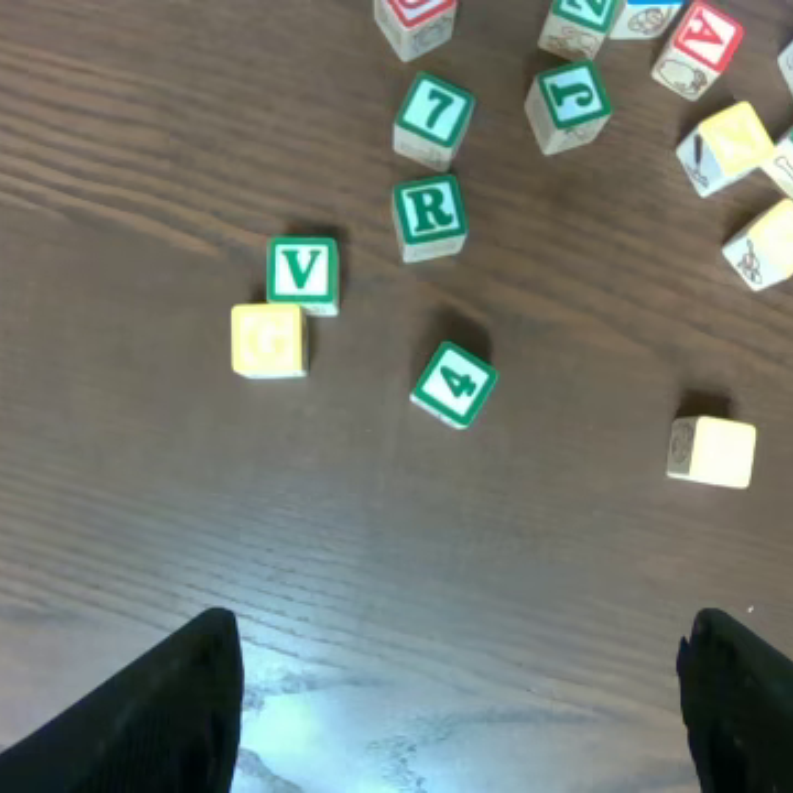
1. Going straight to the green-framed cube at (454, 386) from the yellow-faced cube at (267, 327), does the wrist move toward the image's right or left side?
right
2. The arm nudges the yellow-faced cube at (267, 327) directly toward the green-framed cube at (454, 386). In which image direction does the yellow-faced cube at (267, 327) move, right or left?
right
